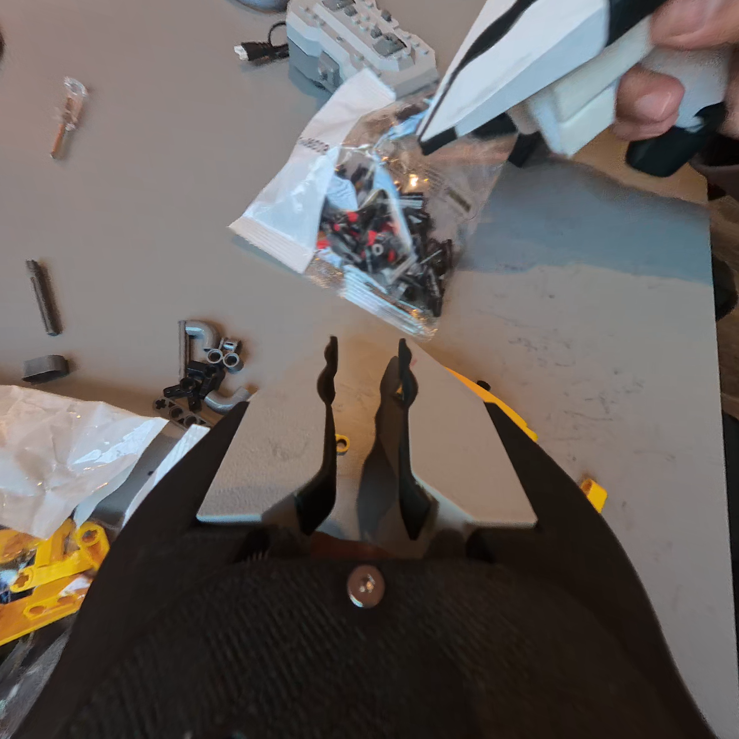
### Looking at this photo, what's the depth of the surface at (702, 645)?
about 14.0 cm

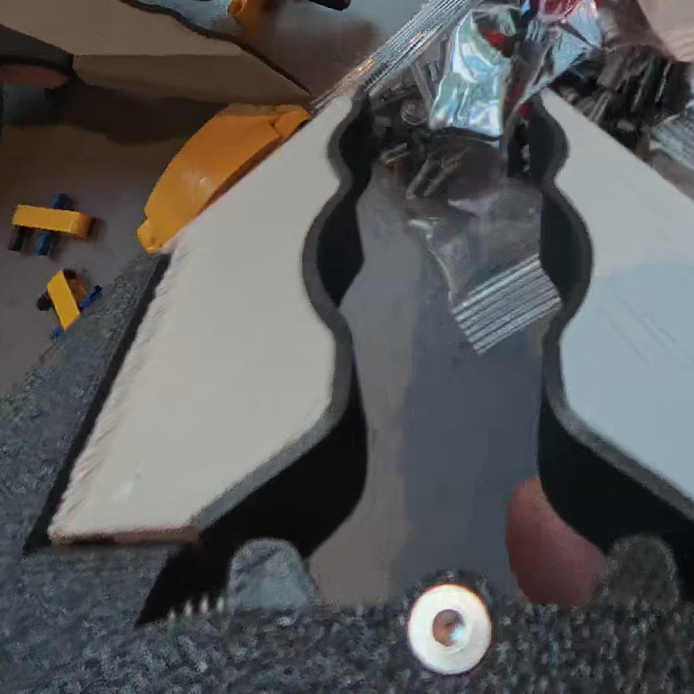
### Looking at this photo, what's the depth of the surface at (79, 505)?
about 7.3 cm

